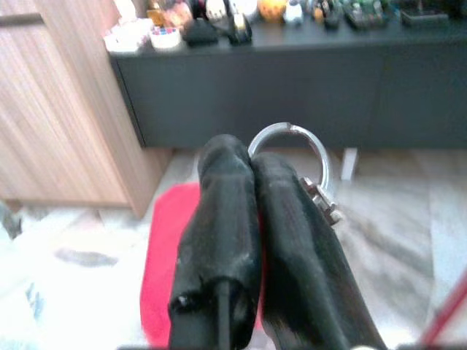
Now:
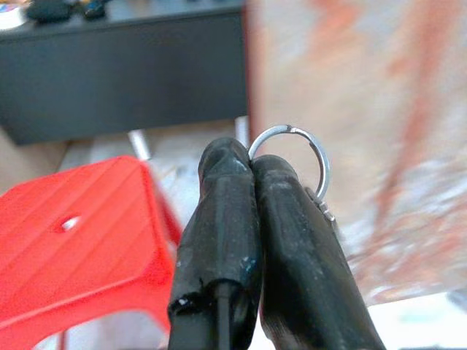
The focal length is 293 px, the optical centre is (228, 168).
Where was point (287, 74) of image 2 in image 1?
out of view
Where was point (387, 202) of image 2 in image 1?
out of view
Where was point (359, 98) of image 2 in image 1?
out of view
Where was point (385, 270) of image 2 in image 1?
out of view
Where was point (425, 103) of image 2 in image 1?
out of view
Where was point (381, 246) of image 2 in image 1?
out of view
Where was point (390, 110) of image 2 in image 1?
out of view
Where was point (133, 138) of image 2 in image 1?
hidden
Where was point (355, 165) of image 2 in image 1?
out of view
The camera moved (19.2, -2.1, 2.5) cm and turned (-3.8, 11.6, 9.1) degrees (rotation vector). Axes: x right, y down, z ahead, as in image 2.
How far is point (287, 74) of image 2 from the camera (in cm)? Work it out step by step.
In image 1: out of view, so can't triangulate
Depth: about 19.4 cm
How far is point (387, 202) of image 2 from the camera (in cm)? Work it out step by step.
In image 1: out of view, so can't triangulate
Depth: about 30.5 cm
